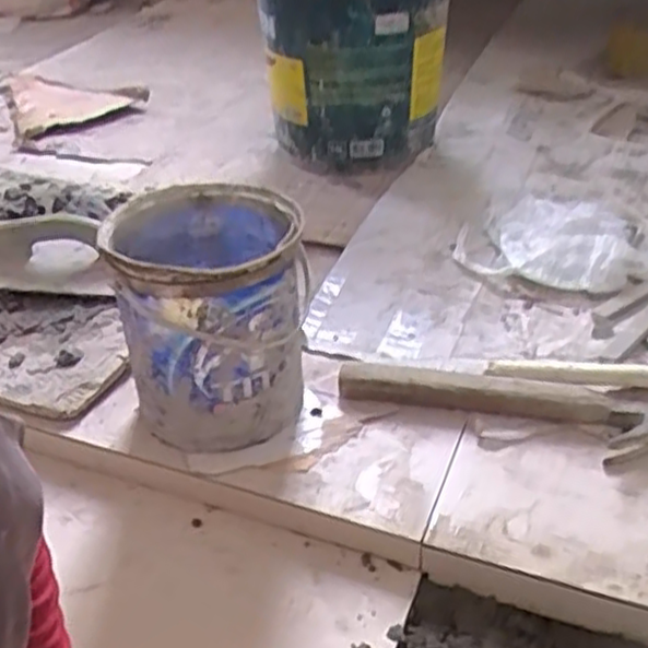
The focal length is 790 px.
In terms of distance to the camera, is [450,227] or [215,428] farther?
[450,227]

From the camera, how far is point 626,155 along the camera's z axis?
1214 millimetres

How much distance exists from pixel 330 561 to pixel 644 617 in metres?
0.246

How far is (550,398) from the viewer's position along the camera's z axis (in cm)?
74.3

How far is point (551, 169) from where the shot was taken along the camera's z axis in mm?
1193

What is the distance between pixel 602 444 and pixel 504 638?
195mm

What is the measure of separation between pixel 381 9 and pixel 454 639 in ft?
2.504

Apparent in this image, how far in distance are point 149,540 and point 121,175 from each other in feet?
2.299

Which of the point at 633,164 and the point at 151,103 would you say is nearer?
the point at 633,164

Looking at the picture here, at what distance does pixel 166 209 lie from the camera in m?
0.771

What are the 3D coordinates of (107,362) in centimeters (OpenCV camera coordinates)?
(-23.0, 4.1, 82.9)

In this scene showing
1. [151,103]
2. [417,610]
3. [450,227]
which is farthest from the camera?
[151,103]

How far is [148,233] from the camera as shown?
2.548ft

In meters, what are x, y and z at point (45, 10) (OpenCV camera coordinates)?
(-0.814, -0.916, 2.269)

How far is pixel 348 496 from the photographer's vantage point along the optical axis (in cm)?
67.2

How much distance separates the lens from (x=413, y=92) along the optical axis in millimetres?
1103

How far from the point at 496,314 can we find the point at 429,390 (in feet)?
0.520

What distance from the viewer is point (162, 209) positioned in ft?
2.526

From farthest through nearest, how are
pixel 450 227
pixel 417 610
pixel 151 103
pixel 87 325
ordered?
pixel 151 103 → pixel 450 227 → pixel 87 325 → pixel 417 610

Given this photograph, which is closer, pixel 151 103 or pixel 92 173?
pixel 92 173

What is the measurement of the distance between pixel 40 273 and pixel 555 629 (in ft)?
2.260

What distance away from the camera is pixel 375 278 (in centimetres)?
94.9

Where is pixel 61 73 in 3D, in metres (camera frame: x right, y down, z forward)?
(-0.547, -0.522, 1.623)
